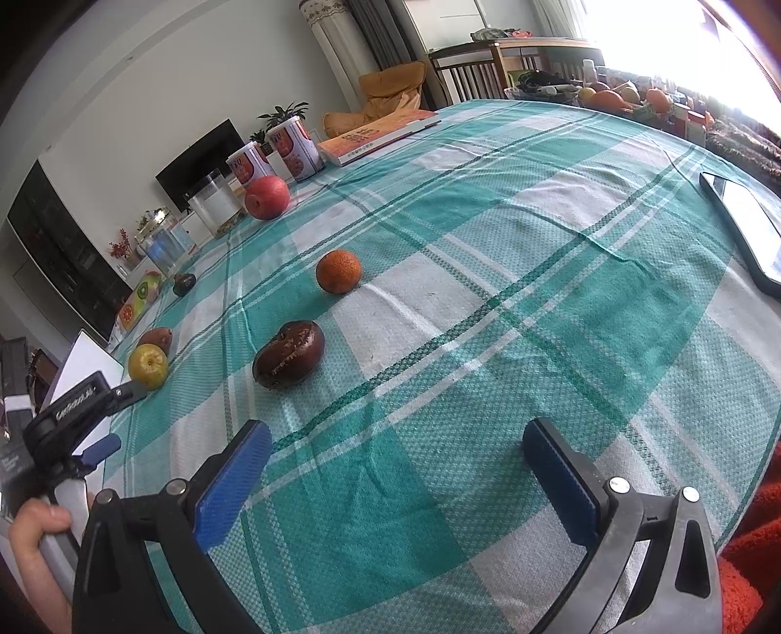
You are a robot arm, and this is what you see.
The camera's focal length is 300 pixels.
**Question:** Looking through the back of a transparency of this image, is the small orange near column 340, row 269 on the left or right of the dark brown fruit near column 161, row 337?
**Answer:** left

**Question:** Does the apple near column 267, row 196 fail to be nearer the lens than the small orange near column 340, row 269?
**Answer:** yes

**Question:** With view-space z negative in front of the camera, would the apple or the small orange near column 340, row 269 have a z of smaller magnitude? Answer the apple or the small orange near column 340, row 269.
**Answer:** the small orange

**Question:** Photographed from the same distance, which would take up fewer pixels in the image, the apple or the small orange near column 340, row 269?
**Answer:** the small orange

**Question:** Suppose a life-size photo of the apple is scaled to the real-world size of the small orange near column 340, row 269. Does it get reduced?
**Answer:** yes

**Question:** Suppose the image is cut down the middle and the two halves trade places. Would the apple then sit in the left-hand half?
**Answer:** no

